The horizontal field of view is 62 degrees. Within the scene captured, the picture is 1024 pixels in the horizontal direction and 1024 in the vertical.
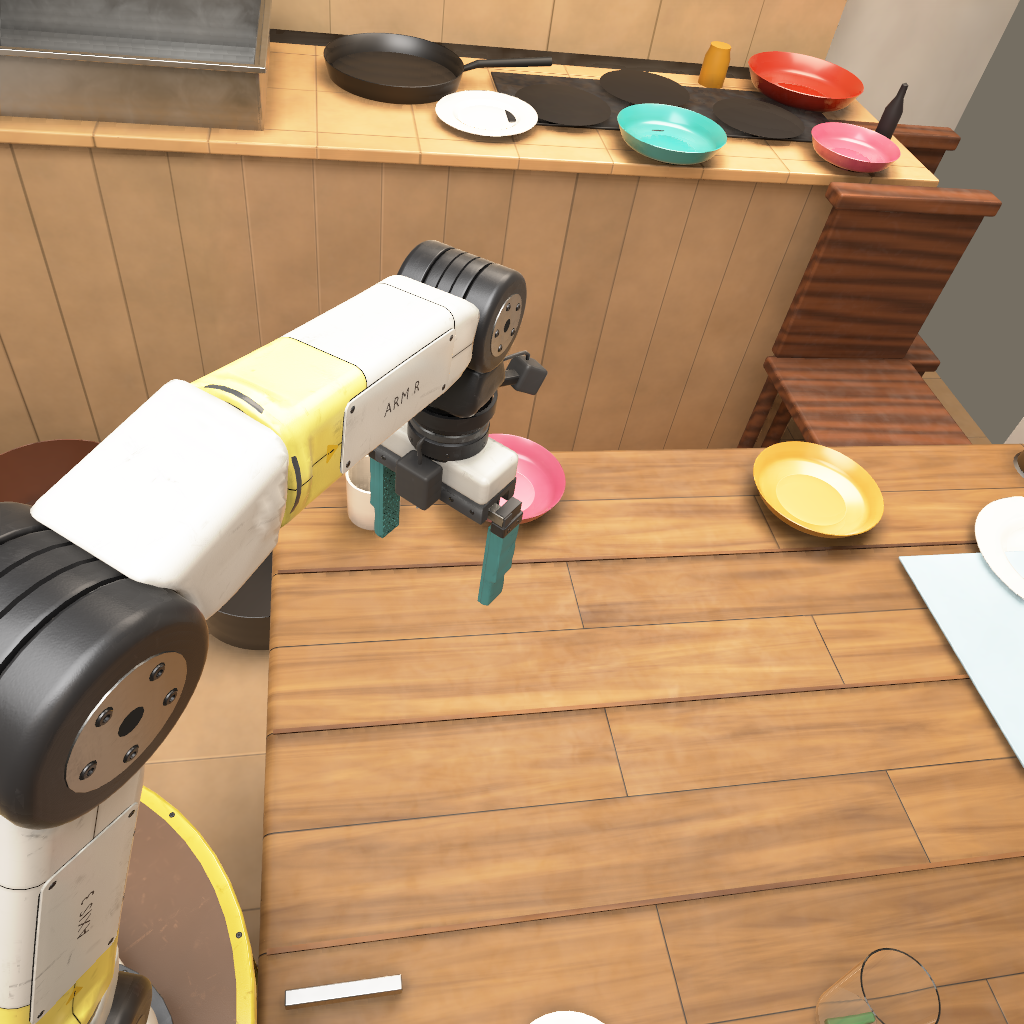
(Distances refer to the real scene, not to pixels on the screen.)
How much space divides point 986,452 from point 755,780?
0.95 m

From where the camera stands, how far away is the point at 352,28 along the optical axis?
89.88 inches

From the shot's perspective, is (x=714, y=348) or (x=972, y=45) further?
(x=972, y=45)

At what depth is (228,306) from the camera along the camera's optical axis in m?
2.09

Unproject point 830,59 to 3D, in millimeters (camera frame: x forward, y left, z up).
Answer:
(2681, -1003, 1425)

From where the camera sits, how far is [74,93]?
1711mm

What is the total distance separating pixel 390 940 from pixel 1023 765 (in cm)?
88.7

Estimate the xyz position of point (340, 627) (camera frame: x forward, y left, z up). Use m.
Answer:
(1.205, 0.243, -0.163)

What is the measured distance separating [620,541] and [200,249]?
1.25 metres

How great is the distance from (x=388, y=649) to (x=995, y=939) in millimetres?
836

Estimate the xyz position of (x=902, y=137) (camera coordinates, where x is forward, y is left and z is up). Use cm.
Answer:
(230.4, -105.7, 101.4)

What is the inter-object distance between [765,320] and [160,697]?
2290 mm

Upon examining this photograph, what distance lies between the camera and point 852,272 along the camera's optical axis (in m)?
2.16

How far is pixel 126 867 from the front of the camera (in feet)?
1.45

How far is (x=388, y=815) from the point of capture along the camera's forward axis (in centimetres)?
103.0

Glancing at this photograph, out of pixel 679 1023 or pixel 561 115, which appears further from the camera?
pixel 561 115

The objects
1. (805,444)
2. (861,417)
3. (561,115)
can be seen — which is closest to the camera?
(805,444)

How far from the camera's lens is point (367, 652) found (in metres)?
1.18

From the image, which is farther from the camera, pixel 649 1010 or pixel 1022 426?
pixel 1022 426

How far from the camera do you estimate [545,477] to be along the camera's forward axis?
4.738 feet

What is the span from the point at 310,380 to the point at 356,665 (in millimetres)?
801

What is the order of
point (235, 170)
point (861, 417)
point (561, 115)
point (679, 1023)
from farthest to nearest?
point (861, 417) > point (561, 115) > point (235, 170) > point (679, 1023)

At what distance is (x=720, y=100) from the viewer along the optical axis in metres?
2.23
